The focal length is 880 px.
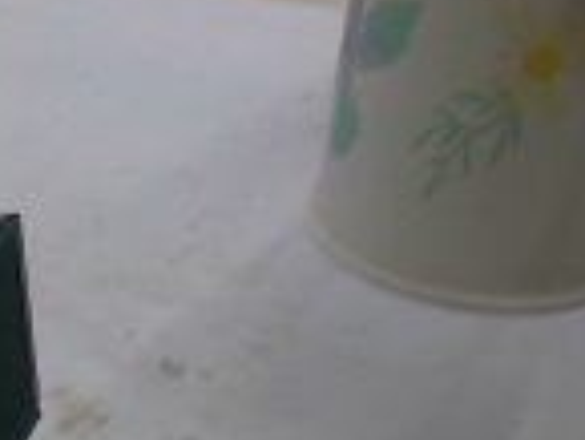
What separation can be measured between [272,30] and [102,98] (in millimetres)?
150

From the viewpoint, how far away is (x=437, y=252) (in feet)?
0.507

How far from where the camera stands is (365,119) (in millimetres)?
158

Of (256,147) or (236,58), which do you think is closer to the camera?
(256,147)

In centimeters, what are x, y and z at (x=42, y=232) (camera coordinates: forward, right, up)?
(31.5, -9.0, -0.5)

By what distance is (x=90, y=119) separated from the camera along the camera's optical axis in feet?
1.340

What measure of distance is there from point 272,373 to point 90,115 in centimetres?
20.5

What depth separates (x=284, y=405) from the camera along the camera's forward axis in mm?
239

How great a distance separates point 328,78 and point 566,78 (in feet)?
1.112

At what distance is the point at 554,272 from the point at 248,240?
0.576ft

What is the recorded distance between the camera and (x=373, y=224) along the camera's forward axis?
16.0 centimetres

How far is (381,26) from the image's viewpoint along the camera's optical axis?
0.151 m

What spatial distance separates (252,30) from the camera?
540 mm

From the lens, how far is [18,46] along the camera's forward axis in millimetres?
490

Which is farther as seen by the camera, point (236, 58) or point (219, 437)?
point (236, 58)

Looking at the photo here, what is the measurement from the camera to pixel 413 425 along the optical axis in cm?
23.6

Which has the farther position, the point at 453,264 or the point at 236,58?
the point at 236,58

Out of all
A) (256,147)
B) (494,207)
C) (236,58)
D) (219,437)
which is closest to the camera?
(494,207)

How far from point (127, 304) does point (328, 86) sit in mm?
222

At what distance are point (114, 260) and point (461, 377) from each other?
0.124 metres

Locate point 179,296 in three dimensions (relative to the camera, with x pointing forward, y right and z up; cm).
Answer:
(28.4, -3.7, -2.5)

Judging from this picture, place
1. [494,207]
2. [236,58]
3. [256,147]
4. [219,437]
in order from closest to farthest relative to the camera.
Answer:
[494,207]
[219,437]
[256,147]
[236,58]

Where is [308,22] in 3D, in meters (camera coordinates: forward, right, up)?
(0.565, 0.010, 0.126)
